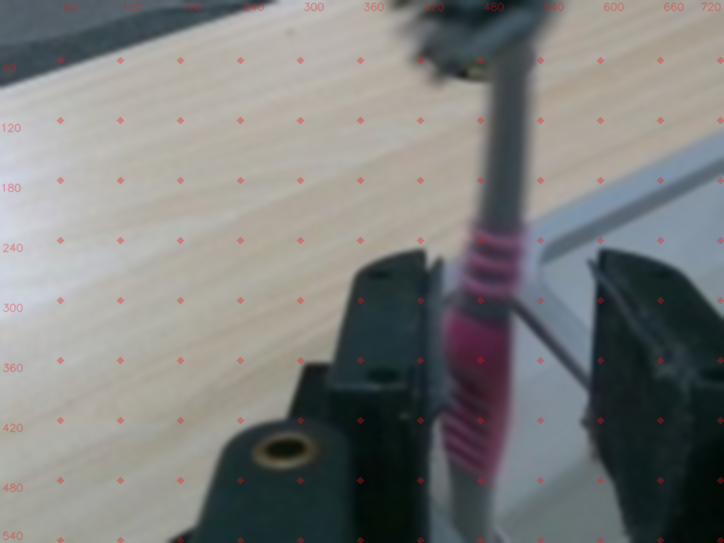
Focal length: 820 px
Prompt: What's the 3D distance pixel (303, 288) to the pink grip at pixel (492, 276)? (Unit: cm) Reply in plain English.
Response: Roughly 18.6 centimetres in a straight line.

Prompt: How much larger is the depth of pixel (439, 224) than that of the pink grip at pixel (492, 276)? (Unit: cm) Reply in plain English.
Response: The gap is 20.3 centimetres.

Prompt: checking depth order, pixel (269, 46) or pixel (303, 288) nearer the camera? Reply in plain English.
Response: It's pixel (303, 288).

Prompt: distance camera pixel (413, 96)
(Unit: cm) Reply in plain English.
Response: 34.1 centimetres, roughly.

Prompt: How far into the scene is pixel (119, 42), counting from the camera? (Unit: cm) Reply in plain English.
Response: 146.7 centimetres, roughly.

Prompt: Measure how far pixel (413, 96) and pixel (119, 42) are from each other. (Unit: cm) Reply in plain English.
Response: Estimated: 125.3 centimetres.

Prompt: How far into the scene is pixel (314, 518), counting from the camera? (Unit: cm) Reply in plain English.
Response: Approximately 6.2 centimetres.

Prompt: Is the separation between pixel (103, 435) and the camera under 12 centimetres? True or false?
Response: false

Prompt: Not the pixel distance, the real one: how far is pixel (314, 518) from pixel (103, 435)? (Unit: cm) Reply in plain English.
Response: Around 18.7 centimetres, point to point.

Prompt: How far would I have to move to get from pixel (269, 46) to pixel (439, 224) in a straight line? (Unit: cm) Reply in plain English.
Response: Estimated: 12.8 centimetres.

